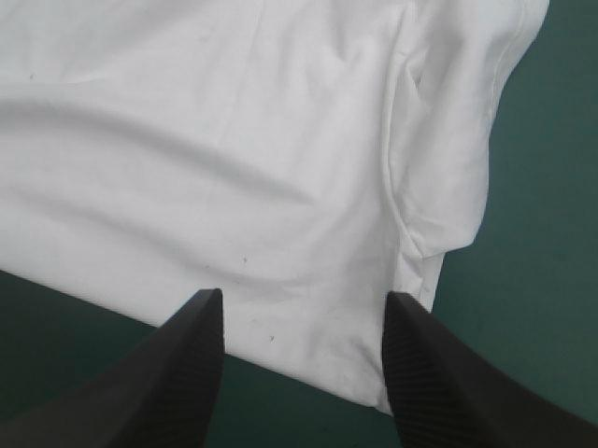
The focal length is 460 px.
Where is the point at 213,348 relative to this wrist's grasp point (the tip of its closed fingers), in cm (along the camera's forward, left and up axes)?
(-1.3, 2.1, -0.2)

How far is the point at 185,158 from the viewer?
0.310 metres

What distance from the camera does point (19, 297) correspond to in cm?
32.9

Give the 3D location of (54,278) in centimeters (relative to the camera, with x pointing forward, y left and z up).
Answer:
(32.2, 16.8, -5.3)

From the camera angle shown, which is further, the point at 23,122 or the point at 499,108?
the point at 23,122

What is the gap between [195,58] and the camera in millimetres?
315

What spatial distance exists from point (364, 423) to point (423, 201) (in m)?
0.141

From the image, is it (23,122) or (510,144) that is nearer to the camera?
(510,144)

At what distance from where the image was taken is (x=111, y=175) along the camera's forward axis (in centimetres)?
32.1

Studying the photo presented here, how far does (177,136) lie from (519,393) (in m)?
0.274

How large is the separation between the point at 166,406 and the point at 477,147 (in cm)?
21.3

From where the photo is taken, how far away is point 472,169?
0.243m

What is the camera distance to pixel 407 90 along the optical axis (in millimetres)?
277

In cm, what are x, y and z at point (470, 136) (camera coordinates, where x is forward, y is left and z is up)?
(24.1, -9.0, 3.4)

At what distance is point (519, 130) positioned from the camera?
0.896ft

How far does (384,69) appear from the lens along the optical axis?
29.0cm

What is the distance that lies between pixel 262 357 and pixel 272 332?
1.7cm

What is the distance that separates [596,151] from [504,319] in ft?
0.358

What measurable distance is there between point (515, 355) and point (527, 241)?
66mm

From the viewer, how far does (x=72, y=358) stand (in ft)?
1.042

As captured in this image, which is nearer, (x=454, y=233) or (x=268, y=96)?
(x=454, y=233)

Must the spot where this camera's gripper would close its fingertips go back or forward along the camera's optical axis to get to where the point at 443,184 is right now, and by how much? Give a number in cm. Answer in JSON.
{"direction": "forward", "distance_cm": 11.8}

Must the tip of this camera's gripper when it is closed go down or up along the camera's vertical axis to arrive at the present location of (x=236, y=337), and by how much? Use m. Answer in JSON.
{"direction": "down", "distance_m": 0.053}

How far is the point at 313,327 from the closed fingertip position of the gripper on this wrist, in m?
0.170

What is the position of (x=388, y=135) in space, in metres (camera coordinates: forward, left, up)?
(0.277, -0.054, 0.040)
